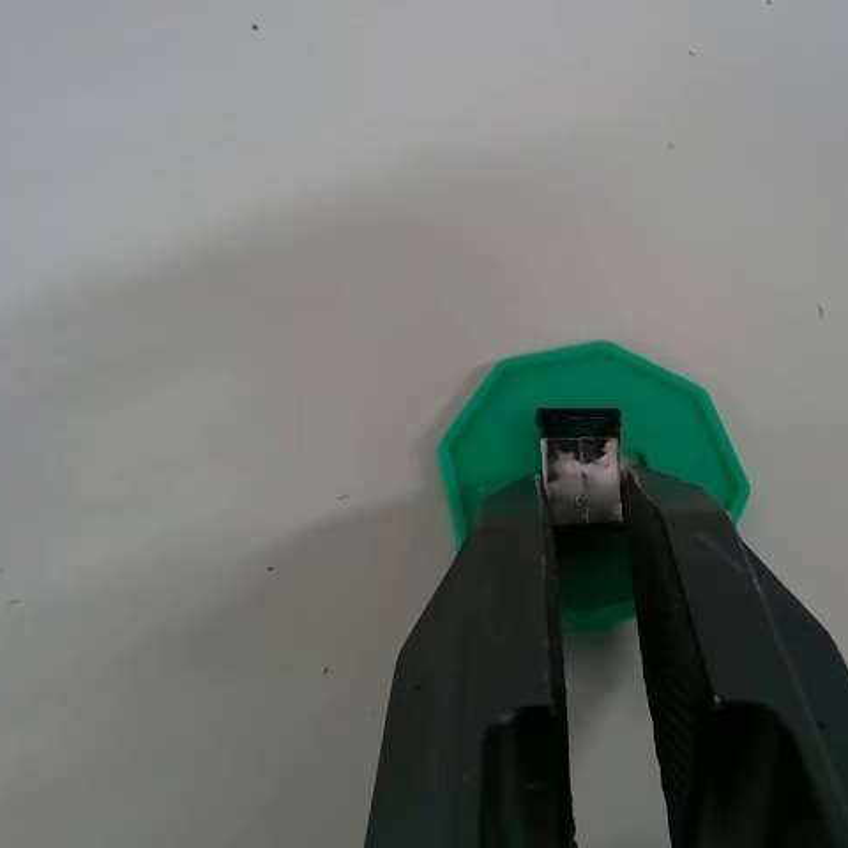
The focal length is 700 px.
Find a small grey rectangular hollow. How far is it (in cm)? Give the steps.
Pixel: (580, 442)
Edge pixels: (542, 467), (618, 465)
Size in the image = √((618 − 542)² + (467 − 465)²) = 76 px
Actual size ≈ 1.2 cm
Depth = focal length × actual size / size in the image = 700 × 1.2 / 76 = 11.1 cm
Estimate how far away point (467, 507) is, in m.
0.113
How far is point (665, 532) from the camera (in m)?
0.075
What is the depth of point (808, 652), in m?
0.064
